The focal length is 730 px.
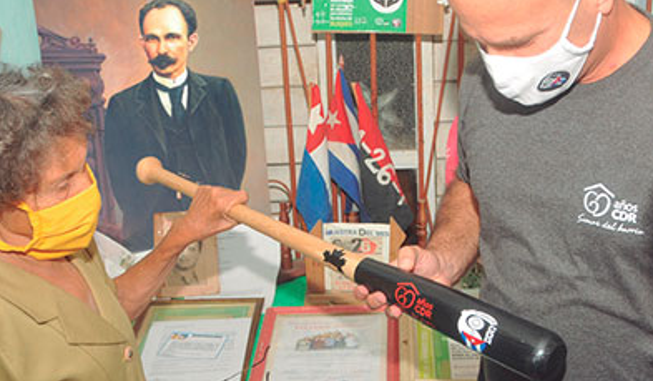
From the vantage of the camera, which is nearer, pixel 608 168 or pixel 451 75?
pixel 608 168

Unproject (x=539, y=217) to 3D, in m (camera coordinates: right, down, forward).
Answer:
(0.39, 0.05, 1.33)

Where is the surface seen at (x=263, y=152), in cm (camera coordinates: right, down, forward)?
(-21, -13, 250)

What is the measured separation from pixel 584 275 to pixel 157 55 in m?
1.60

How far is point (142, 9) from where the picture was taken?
2.38 metres

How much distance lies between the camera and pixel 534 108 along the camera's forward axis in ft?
4.48

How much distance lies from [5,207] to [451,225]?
921mm

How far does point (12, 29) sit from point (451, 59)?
139 centimetres

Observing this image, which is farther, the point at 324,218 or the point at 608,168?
the point at 324,218

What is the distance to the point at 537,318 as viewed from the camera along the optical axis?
1.36 meters

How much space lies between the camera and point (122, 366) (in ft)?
4.91

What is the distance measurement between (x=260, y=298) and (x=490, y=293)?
1041 mm

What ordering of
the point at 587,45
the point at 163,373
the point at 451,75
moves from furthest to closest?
1. the point at 451,75
2. the point at 163,373
3. the point at 587,45

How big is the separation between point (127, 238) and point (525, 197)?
1573mm

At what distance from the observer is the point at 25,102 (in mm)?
1329

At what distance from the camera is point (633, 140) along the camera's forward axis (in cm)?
123

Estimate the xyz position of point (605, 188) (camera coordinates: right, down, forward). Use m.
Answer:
(0.48, 0.00, 1.25)

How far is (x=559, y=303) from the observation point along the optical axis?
52.2 inches

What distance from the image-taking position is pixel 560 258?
1317mm

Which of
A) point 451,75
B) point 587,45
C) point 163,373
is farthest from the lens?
point 451,75

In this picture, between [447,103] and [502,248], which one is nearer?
[502,248]

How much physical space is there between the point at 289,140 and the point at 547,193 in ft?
4.47

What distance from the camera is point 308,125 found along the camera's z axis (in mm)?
2530
